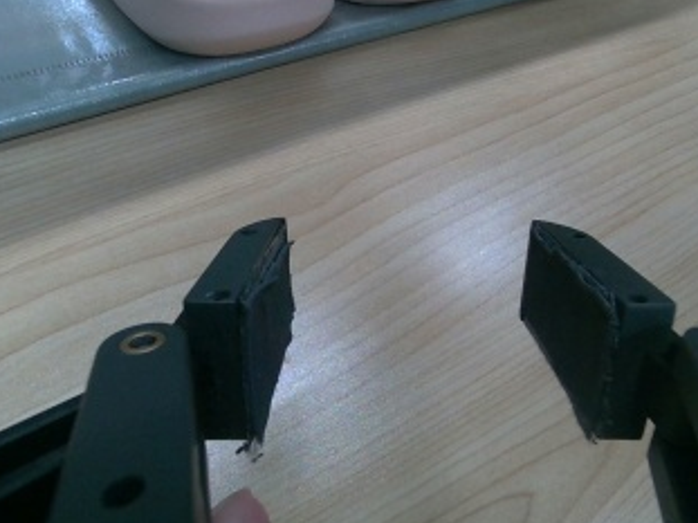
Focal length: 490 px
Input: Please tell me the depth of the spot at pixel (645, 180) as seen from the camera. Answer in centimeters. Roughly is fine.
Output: 22 centimeters
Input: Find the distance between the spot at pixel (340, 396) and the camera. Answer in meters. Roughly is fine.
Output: 0.15 meters
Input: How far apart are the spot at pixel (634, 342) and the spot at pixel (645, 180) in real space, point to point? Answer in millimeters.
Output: 181 millimeters
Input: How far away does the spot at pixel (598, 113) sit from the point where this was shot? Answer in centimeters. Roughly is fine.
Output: 24 centimeters
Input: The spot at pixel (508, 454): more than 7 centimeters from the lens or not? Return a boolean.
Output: true
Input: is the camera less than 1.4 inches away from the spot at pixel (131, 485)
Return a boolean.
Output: false
